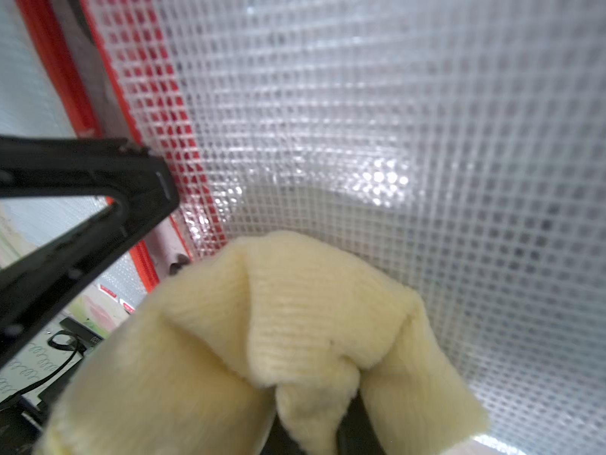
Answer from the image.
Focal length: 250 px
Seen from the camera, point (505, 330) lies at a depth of 6.6 cm.
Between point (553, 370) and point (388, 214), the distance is 6.1 cm.
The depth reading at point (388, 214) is 6.4 cm.
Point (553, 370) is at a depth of 6.6 cm.
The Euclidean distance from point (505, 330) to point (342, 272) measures 4.7 cm.
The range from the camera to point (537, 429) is 7.9 cm.
